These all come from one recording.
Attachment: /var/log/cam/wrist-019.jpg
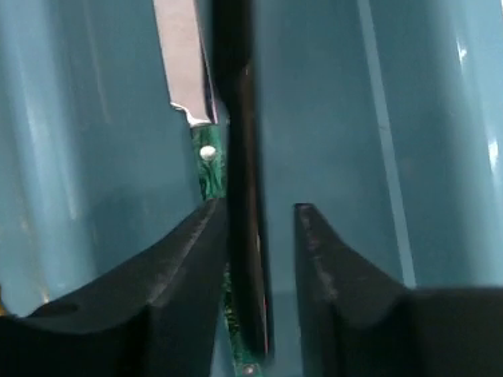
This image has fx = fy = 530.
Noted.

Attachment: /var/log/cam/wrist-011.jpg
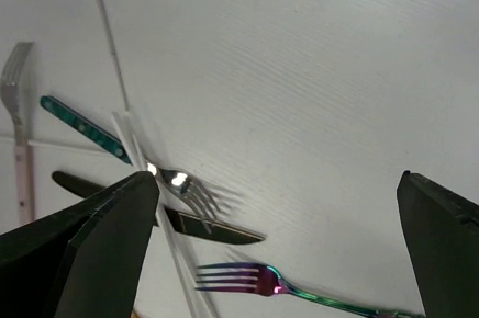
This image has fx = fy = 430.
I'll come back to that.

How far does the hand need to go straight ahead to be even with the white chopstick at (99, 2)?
around 241 millimetres
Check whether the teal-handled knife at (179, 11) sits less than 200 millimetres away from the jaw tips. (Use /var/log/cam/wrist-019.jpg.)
yes
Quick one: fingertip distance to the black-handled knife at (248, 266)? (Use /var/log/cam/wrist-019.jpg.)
around 74 millimetres
